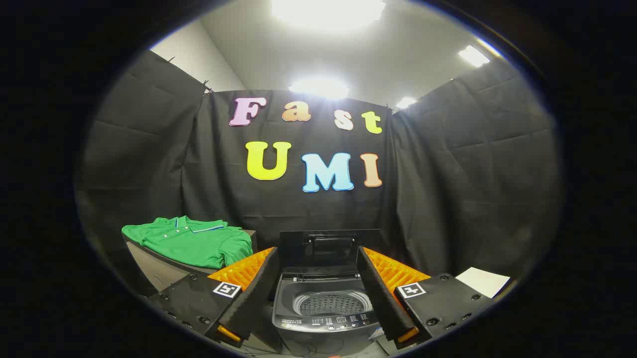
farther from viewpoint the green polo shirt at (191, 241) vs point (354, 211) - Point (354, 211)
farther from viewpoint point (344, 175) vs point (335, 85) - Point (335, 85)
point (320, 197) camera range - 112.6 cm
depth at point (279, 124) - 117.1 cm
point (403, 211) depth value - 108.6 cm
